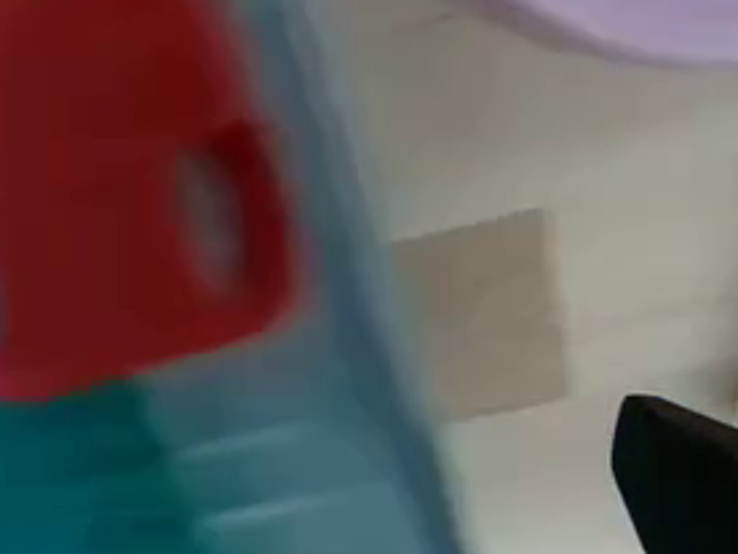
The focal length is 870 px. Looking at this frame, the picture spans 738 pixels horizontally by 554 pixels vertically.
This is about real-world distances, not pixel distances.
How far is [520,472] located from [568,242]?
0.06 m

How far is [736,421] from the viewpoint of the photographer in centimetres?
21.3

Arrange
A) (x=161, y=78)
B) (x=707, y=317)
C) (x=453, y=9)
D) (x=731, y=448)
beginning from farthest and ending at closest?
(x=707, y=317) > (x=453, y=9) > (x=731, y=448) > (x=161, y=78)

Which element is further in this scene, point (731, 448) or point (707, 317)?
point (707, 317)

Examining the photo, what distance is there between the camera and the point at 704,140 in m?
0.20

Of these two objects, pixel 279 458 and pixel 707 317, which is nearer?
pixel 279 458

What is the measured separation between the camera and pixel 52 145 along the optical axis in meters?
0.04

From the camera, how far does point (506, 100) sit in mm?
186

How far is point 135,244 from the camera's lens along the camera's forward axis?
0.158 ft

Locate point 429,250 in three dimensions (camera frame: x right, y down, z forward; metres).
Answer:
(0.012, -0.006, 0.194)

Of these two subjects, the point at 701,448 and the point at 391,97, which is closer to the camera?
the point at 701,448

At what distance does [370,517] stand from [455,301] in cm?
14.2

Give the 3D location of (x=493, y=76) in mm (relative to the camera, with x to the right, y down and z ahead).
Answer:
(24, -41, 184)

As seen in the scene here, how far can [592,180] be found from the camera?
194 millimetres

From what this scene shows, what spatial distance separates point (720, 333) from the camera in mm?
210

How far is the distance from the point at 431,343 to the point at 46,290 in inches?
6.18

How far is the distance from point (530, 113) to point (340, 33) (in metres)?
0.04

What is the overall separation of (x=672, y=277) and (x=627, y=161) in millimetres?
29

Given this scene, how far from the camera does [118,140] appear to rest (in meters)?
0.05

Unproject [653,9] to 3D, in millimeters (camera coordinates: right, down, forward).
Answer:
(29, -28, 97)

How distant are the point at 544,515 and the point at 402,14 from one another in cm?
12.4

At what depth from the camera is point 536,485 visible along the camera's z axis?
8.53 inches

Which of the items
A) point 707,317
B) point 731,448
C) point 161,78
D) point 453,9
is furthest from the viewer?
point 707,317
